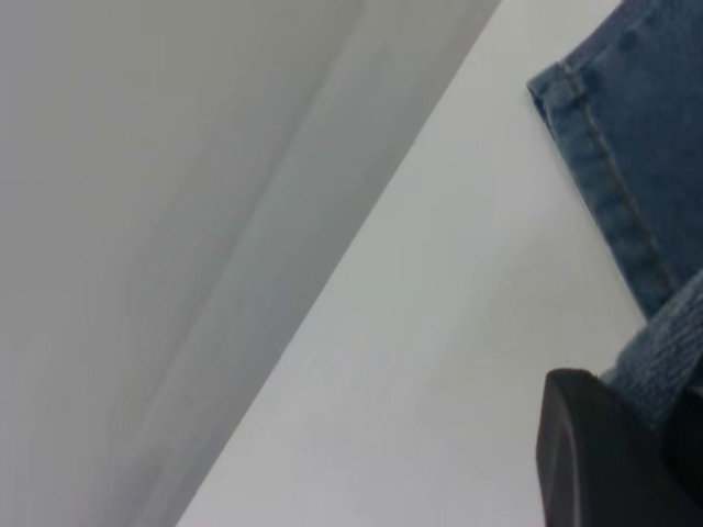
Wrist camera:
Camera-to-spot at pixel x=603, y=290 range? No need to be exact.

Its depth is about 29 centimeters.

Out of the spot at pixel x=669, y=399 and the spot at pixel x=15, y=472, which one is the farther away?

The spot at pixel x=15, y=472 is farther.

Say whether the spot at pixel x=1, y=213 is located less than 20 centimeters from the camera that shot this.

no

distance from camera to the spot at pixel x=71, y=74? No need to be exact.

Approximately 32 centimeters.

